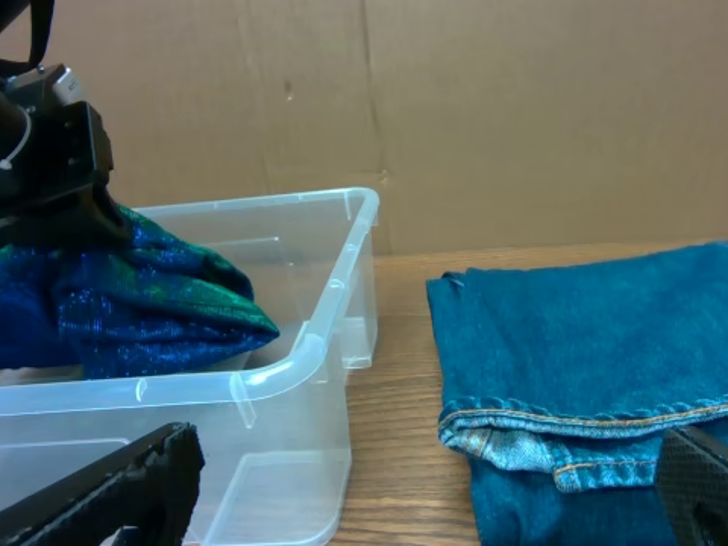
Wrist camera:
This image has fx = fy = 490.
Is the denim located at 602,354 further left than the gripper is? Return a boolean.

false

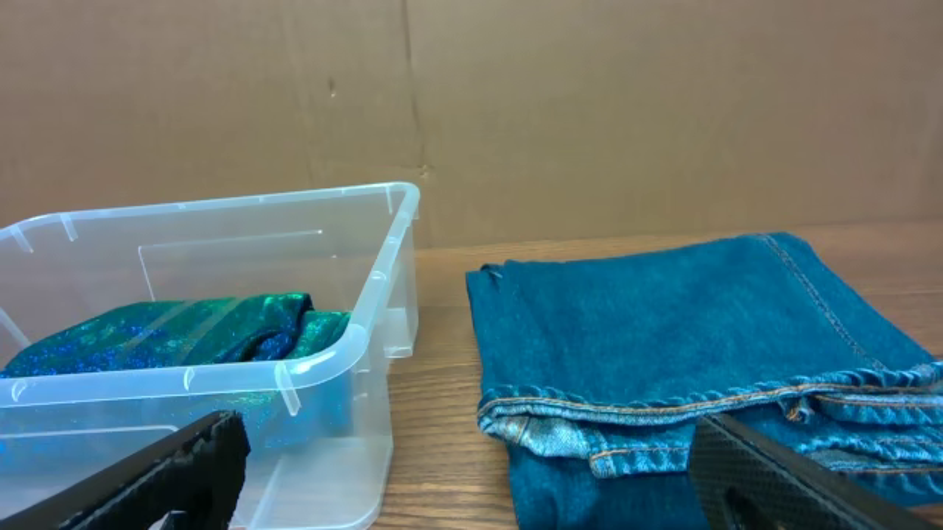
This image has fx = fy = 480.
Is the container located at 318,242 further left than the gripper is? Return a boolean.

true

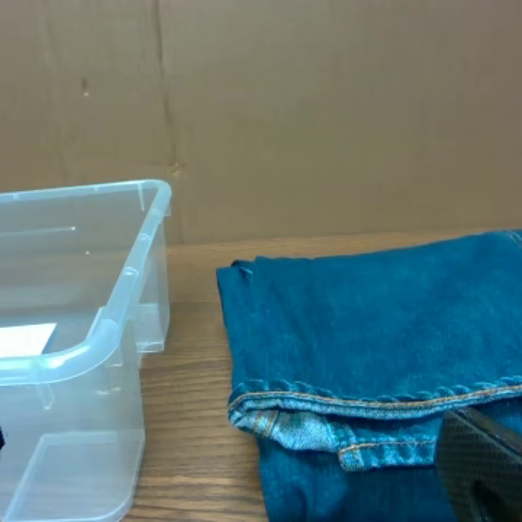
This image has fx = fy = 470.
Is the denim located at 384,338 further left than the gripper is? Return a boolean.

false

